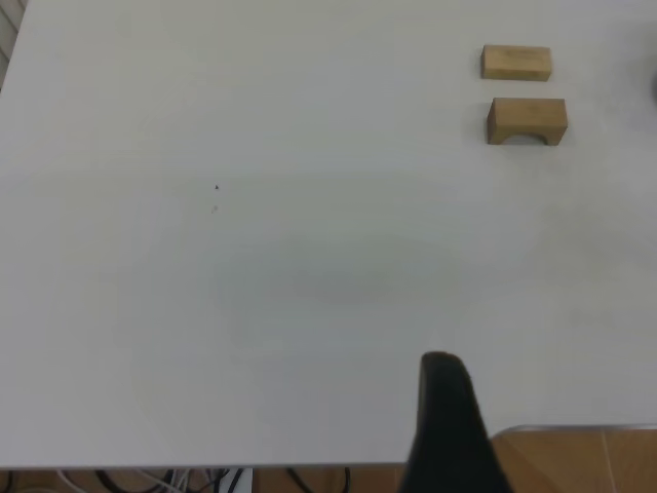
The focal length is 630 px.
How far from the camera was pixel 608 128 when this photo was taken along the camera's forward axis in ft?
1.89

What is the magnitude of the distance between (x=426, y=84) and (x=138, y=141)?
0.28 meters

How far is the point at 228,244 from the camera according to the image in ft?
1.74

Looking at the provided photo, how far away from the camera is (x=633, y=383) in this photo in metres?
0.47

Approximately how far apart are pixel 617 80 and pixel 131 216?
0.47 metres

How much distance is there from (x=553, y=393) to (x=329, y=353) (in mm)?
170

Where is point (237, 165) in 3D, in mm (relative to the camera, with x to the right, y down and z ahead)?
(-88, -80, 568)

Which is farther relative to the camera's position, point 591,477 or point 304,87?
point 591,477

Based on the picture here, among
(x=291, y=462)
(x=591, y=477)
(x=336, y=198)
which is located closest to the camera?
(x=291, y=462)

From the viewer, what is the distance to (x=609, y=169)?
0.56 metres

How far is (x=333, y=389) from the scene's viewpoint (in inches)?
18.68

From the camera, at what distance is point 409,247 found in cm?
52.7

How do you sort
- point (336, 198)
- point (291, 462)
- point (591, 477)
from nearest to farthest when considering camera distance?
point (291, 462)
point (336, 198)
point (591, 477)

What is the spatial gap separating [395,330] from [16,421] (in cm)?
29.1

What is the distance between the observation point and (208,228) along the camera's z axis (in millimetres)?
539

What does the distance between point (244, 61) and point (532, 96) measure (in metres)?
0.28

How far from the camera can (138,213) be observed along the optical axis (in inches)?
21.56

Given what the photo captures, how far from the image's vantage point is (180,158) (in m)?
0.57

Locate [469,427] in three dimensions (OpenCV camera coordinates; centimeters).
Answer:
(2.0, 2.7, 9.7)

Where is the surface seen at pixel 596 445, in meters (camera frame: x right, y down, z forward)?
(0.533, 0.391, 1.297)

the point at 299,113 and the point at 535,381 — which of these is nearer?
the point at 535,381

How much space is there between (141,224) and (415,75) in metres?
0.29
